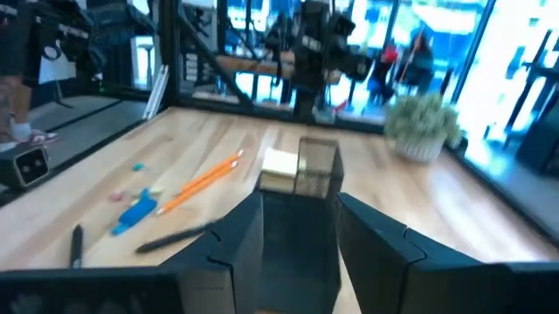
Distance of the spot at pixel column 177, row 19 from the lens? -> 680 mm.
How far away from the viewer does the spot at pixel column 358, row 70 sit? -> 540 mm.
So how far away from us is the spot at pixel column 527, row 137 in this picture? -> 2996 mm.
